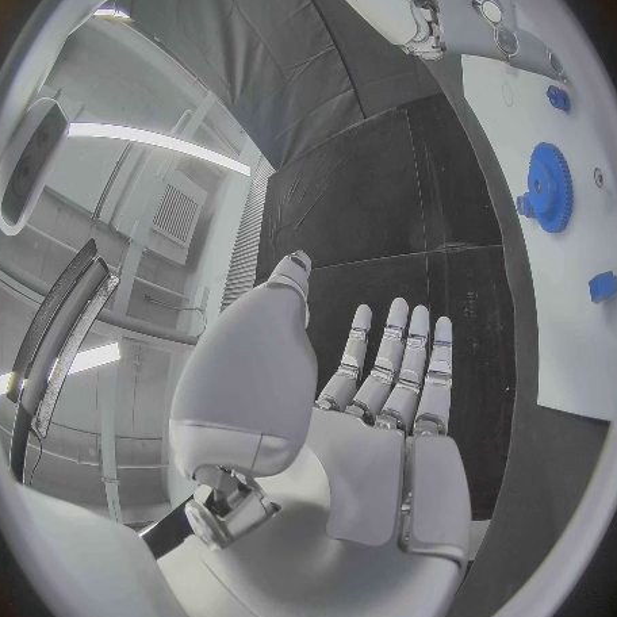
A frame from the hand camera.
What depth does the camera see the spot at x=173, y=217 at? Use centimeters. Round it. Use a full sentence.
Looking through the camera, the spot at x=173, y=217 is about 168 cm away.
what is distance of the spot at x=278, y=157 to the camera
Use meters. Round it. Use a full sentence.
Looking through the camera, the spot at x=278, y=157 is about 1.30 m away.
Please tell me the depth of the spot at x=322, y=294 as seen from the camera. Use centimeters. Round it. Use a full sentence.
The depth of the spot at x=322, y=294 is 87 cm.
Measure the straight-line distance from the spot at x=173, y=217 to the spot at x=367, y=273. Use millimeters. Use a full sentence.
The real-world distance between the spot at x=173, y=217 and the spot at x=367, y=273 is approximately 2157 mm.
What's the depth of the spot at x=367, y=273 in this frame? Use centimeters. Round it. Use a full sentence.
Measured from the camera, the spot at x=367, y=273 is 74 cm away.
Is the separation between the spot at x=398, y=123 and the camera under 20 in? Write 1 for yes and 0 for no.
0
